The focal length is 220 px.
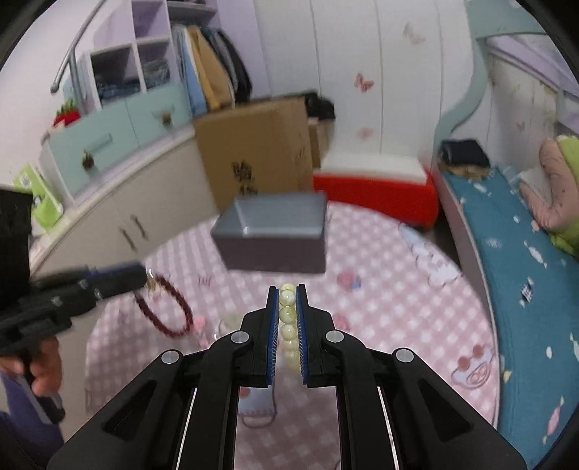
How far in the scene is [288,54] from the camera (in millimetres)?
1080

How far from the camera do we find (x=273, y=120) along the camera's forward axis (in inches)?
29.66

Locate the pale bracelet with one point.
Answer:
[288, 327]

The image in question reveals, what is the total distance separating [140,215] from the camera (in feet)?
2.44

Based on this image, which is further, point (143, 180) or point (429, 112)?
point (429, 112)

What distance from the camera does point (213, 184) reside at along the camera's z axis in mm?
1088

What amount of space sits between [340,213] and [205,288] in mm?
253

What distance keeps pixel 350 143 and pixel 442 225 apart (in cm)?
87.6

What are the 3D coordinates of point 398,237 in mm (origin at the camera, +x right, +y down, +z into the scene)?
(175, -5, 317)

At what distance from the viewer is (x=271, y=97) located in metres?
1.32

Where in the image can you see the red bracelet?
(165,307)

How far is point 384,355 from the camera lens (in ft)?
0.23

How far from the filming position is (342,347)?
72 millimetres

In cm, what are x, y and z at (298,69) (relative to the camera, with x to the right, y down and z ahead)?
(8.5, -111.7, 114.8)

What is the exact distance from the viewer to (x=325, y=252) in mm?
271

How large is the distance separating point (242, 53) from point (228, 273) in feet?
4.91

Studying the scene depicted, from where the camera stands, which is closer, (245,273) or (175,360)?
(175,360)

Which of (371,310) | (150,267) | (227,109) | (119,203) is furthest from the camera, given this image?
(227,109)

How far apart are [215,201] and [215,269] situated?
93.1 cm
